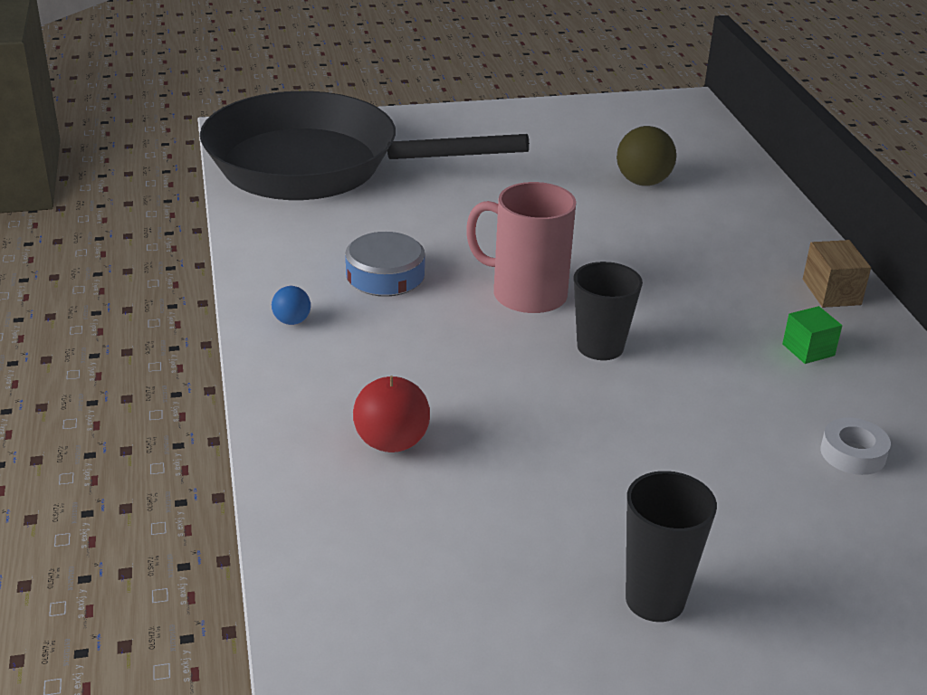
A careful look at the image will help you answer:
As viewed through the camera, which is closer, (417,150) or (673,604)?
(673,604)

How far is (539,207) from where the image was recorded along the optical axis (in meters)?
1.334

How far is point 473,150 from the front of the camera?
151.1 cm

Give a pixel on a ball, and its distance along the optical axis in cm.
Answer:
(646,156), 151.2 cm

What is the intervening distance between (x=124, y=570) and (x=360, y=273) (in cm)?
113.1

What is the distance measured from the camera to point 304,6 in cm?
452.5

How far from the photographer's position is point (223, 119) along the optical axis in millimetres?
1599

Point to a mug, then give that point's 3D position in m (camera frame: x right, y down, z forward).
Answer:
(530, 245), at (0.067, -0.103, 1.274)

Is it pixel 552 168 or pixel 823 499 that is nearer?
pixel 823 499

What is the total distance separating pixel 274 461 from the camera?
1114mm

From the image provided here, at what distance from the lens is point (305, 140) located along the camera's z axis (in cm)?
162.7

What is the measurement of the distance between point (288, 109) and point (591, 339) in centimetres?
62.2

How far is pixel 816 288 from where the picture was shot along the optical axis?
135.7 cm

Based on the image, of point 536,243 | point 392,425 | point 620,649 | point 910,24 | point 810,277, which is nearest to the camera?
point 620,649

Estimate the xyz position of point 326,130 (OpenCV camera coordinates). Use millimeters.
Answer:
(-179, -284, 1653)

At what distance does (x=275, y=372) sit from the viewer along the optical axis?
1.222 metres

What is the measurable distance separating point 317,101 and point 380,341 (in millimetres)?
508

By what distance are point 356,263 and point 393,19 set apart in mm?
3303

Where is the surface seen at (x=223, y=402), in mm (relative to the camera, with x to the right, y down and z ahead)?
(-501, 114, 2632)
